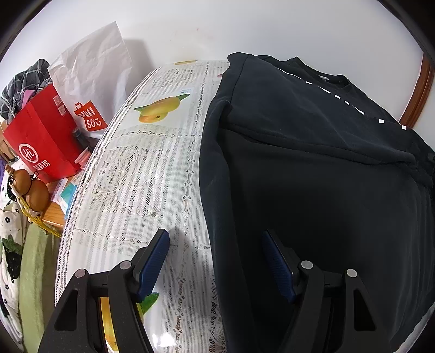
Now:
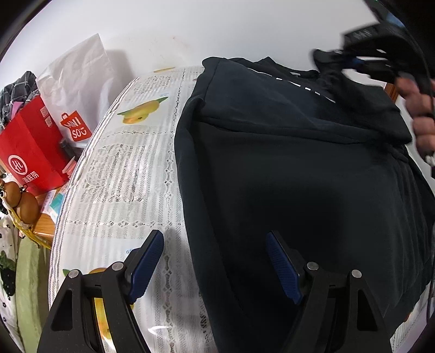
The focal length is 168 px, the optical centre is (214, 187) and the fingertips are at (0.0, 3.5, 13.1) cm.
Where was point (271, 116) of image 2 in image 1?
[303, 129]
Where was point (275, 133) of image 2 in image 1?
[306, 149]
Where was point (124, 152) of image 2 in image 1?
[139, 155]
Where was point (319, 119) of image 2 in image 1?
[349, 136]
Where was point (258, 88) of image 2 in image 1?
[288, 94]
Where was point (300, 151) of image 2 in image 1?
[330, 173]
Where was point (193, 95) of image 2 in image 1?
[218, 95]
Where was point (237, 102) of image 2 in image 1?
[266, 109]
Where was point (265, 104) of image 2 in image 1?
[295, 114]
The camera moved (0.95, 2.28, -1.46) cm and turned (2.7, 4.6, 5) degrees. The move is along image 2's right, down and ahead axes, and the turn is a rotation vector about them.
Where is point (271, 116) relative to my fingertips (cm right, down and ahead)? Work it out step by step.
Match in image 1: (303, 129)
Lens distortion: significant, but it mostly cancels in the depth
Corrected for the turn = (303, 129) rotated by (-2.7, -4.6, -5) degrees = (281, 133)
Parallax in y = 133 - 116 = 17 px
Pixels from centre = 133 - 187 = -54 px
Depth = (focal length · move down - pixels from centre · move ahead) / parallax = (168 · 2.28 - (-54) · (-1.46)) / 17 = (383.04 - 78.84) / 17 = 304.2 / 17 = 17.9 cm
Right of the camera ≈ 6.8 cm
Down from the camera ≈ -8.5 cm
Offset = (right, down, depth) - fingertips = (6.8, -8.5, 17.9) - (0.0, 3.5, 13.1) = (6.8, -12.0, 4.8) cm
Between the fingers? no
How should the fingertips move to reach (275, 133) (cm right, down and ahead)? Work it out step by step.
Match in image 1: (306, 149)
Lens distortion: significant, but it mostly cancels in the depth
Corrected for the turn = (306, 149) rotated by (-2.7, -4.6, -5) degrees = (285, 152)
Parallax in y = 152 - 133 = 19 px
Pixels from centre = 152 - 187 = -35 px
Depth = (focal length · move down - pixels from centre · move ahead) / parallax = (168 · 2.28 - (-35) · (-1.46)) / 19 = (383.04 - 51.1) / 19 = 331.94 / 19 = 17.5 cm
Right of the camera ≈ 6.9 cm
Down from the camera ≈ -6.1 cm
Offset = (right, down, depth) - fingertips = (6.9, -6.1, 17.5) - (0.0, 3.5, 13.1) = (6.9, -9.6, 4.4) cm
Between the fingers? no
